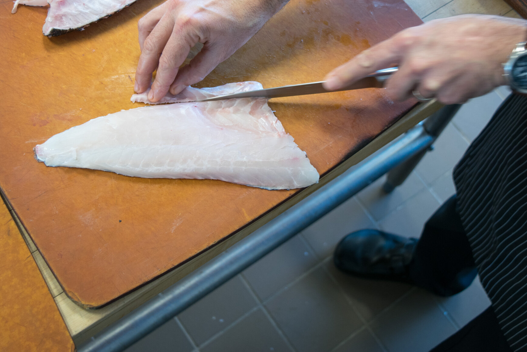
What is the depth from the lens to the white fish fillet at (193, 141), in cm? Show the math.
Opposite edges: (34, 148), (318, 174)
True span across the view ≈ 33.2 cm
Span in the image = √((318 - 34)² + (174 - 148)²) = 285 px
Focal length ≈ 720 px
Depth = focal length × true span / span in the image = 720 × 33.2 / 285 = 83.9 cm
